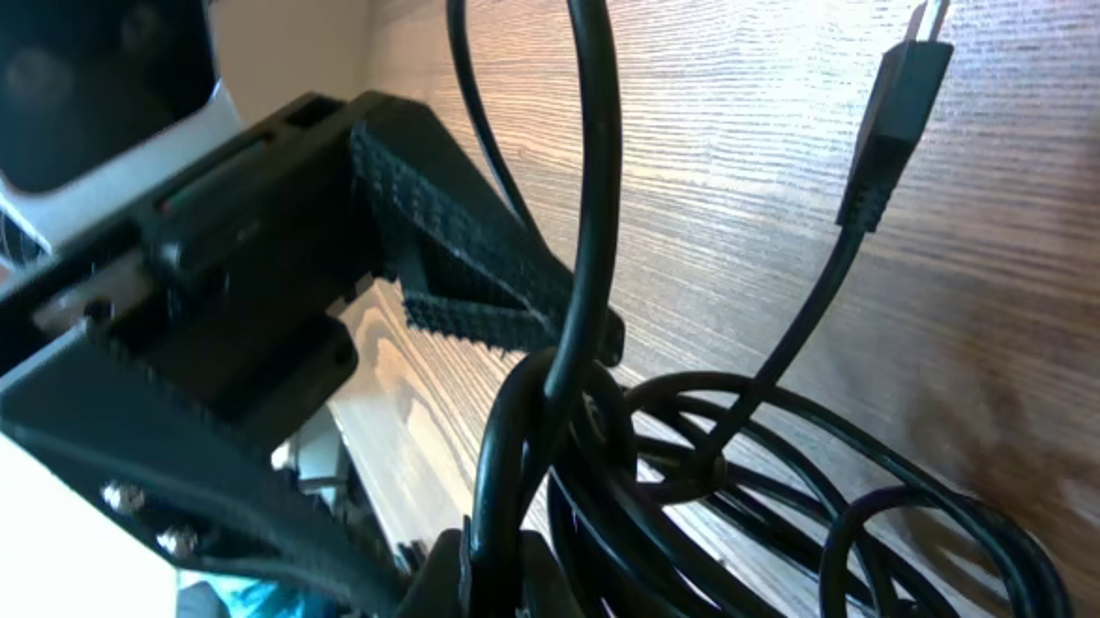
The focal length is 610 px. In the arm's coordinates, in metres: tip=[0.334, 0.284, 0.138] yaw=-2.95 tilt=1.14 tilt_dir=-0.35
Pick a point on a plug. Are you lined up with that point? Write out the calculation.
Plug: pixel (915, 64)
Where the gripper would land if it went straight down: (646, 534)
Offset right in the image ≈ 0.017 m
Offset up in the image ≈ 0.097 m
Image right, in the arm's axes = (cos(yaw), sin(yaw)) = (cos(-2.95), sin(-2.95)) = (-0.982, -0.190)
Image up, in the arm's axes = (-sin(yaw), cos(yaw)) = (0.190, -0.982)
Move = offset right · image right + offset up · image up = 0.017 · (-0.982, -0.190) + 0.097 · (0.190, -0.982) = (0.002, -0.098) m
Target = tip + move = (0.334, 0.284) + (0.002, -0.098) = (0.336, 0.186) m
Length of the move = √(0.002² + (-0.098)²) = 0.098 m
Lined up (within 0.02 m)? 0.098 ≥ 0.02, so no
